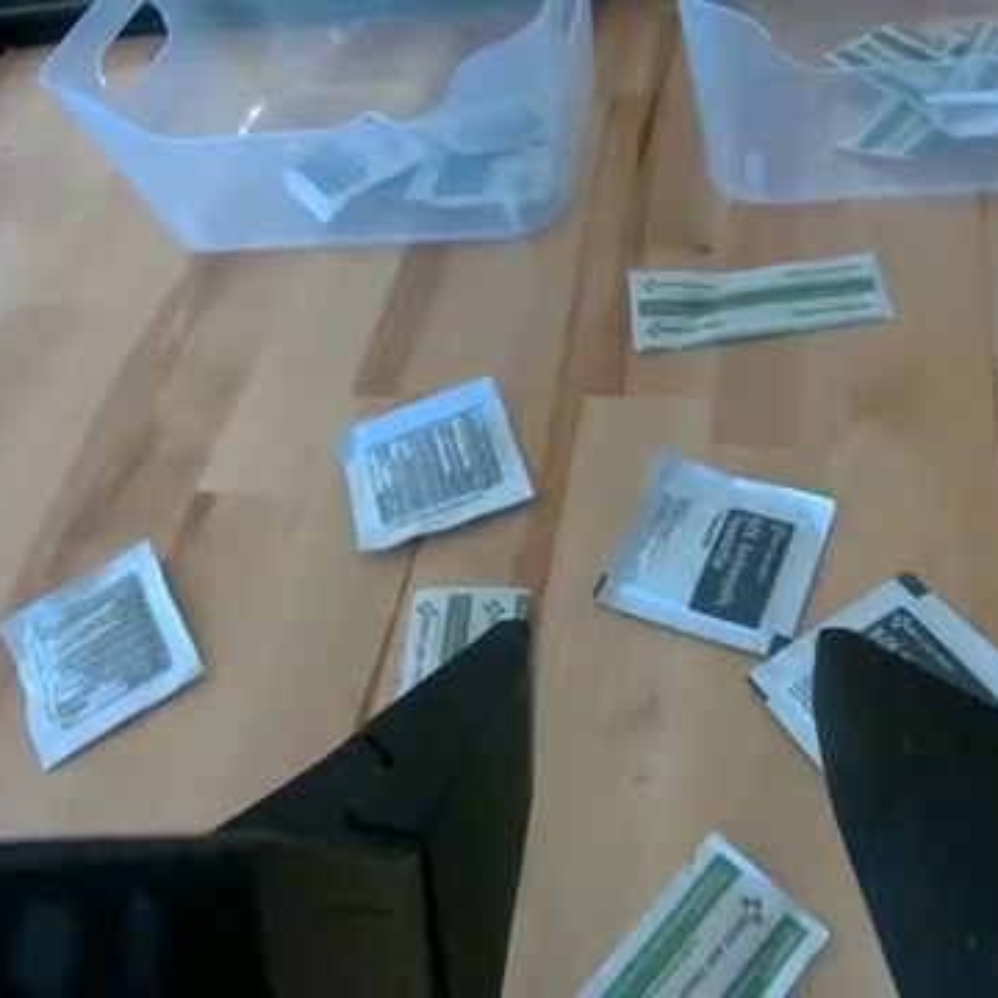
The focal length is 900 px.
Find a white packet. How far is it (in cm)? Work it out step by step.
Position in the image: (98, 641)
Edge pixels: (27, 694), (175, 608)
Span in the image = sqrt((175 - 27)^2 + (694 - 608)^2) = 171 px
Real span: about 4.9 cm
Depth = focal length * real span / span in the image = 900 * 4.9 / 171 = 25.8 cm
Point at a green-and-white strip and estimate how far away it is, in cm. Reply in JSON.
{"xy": [724, 941], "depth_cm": 20.3}
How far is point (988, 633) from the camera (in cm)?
23.5
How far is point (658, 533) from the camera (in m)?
0.268
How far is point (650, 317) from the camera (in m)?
0.320
